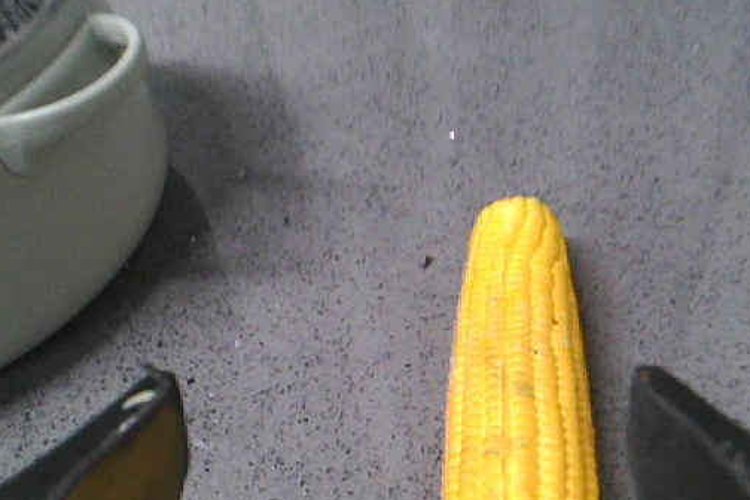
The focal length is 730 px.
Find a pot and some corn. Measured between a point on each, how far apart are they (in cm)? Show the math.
Pot: pixel (46, 142), depth ≈ 26.2 cm
Corn: pixel (518, 479), depth ≈ 22.5 cm
Gap across the image ≈ 19.5 cm
Depth gap = 26.2 − 22.5 = 3.7 cm
Straight-line distance = √(gap across the image² + depth gap²) = √(19.5² + 3.7²) = 19.8 cm
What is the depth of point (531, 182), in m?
0.38
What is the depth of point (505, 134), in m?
0.41
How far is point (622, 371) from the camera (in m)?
0.30
